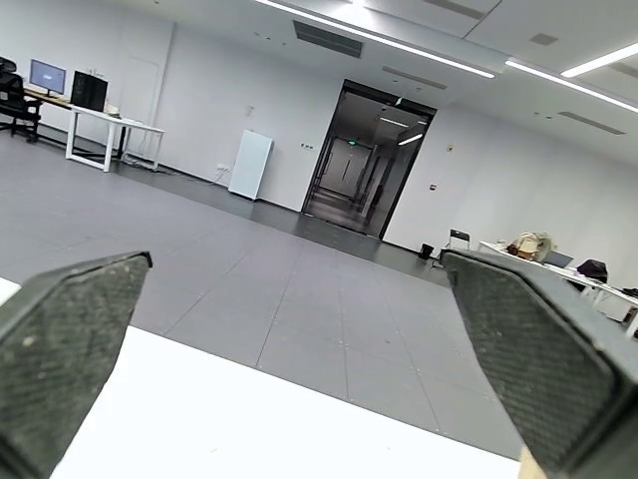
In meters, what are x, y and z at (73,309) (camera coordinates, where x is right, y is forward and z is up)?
(-0.050, 0.063, -0.013)

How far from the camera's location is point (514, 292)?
65 mm

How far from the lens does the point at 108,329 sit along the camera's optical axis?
0.250 feet

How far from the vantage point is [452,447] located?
0.41m

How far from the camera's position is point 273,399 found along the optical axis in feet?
1.26

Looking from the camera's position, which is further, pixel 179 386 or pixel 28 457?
pixel 179 386

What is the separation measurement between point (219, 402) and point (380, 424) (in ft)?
0.70

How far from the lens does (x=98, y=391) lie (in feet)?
0.24

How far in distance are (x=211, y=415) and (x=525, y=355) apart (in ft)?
1.17

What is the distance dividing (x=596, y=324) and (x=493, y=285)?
0.068ft

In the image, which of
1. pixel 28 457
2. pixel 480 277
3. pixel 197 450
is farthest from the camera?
pixel 197 450

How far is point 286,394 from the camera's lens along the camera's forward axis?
1.312ft

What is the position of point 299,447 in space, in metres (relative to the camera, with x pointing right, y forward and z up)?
(-0.014, 0.335, -0.221)

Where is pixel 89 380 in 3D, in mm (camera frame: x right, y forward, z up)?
(-51, 70, -31)

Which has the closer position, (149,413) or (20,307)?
(20,307)

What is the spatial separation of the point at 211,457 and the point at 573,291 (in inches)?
13.37

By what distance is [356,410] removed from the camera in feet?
1.36

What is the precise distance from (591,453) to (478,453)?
474mm

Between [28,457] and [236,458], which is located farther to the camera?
[236,458]

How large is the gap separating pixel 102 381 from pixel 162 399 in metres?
0.31

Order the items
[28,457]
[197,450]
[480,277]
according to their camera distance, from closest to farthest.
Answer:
1. [28,457]
2. [480,277]
3. [197,450]

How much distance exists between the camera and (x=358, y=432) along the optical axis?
380 millimetres

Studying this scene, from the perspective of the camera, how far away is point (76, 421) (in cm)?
6.6
